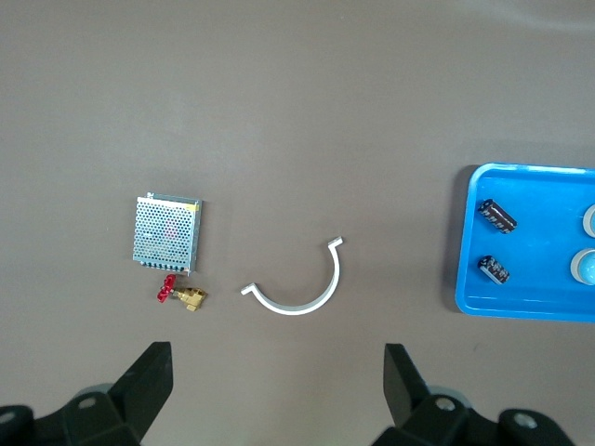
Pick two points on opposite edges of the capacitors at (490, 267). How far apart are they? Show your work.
Physical size ≈ 5.5 cm
Endpoints: (481, 258), (505, 281)
Size in pixels = √((505 − 481)² + (281 − 258)²) = 33 px
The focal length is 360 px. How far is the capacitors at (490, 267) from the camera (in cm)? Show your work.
Depth = focal length × physical size / size in pixels = 360 × 5.5 / 33 = 60.0 cm
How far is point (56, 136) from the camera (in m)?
0.620
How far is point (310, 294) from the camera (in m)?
0.653
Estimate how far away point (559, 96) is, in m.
0.604
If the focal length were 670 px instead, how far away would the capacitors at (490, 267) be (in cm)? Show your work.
Depth = focal length × physical size / size in pixels = 670 × 5.5 / 33 = 111.7 cm
